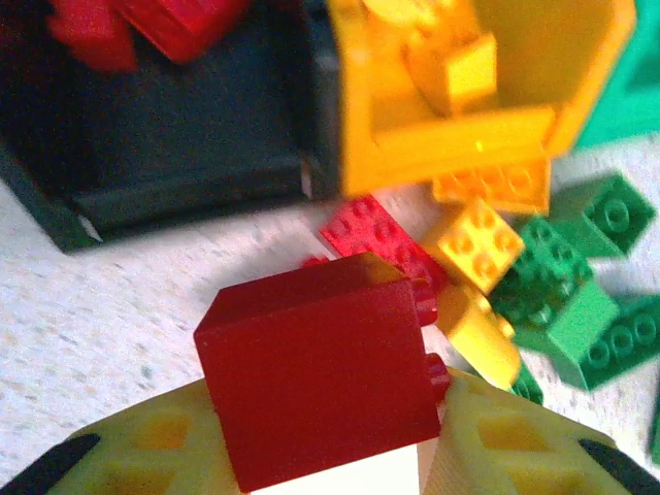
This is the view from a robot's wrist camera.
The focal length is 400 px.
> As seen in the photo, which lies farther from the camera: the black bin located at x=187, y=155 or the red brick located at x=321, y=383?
the black bin
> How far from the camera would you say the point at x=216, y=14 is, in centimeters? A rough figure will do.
19 centimeters
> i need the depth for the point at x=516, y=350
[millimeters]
164 millimeters
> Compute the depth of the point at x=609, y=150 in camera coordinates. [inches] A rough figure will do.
10 inches
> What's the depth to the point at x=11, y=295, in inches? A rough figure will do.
7 inches
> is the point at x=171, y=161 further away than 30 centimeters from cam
no
